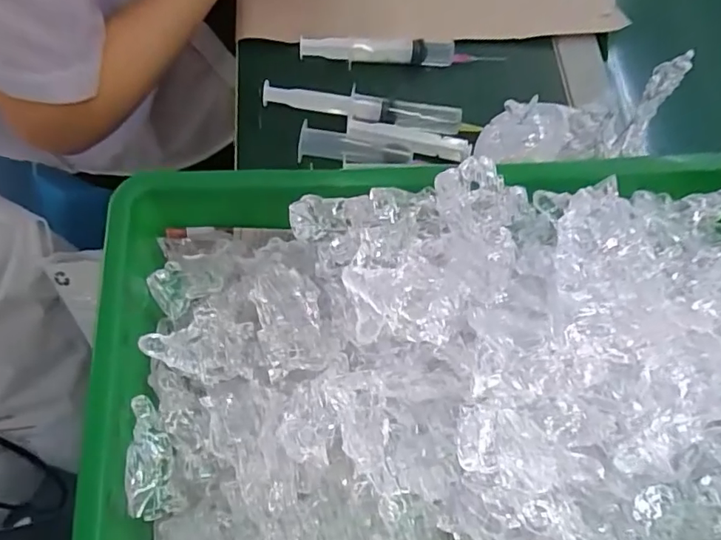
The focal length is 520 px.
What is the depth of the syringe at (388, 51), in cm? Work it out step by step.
Opposite edges: (298, 47), (501, 57)
Real span ≈ 18.4 cm
Span in pixels = √((501 - 298)² + (57 - 47)²) = 203 px
Distance = focal length × real span / span in pixels = 520 × 18.4 / 203 = 47.1 cm
